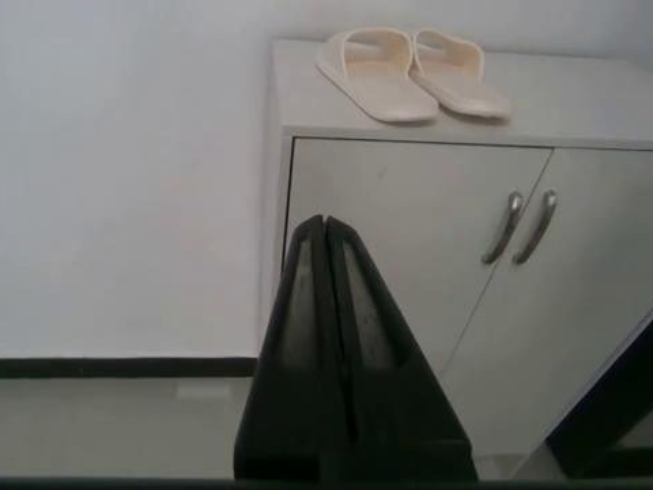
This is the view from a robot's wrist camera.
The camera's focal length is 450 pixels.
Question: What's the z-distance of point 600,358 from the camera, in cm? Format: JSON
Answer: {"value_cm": 70.3}

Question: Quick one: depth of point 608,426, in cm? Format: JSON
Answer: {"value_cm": 81.9}

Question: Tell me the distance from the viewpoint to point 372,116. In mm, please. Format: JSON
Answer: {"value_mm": 419}

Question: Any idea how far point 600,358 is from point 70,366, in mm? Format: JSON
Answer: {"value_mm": 1015}

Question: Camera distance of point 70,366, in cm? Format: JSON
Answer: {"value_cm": 93.0}

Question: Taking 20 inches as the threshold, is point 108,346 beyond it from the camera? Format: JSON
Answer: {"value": true}

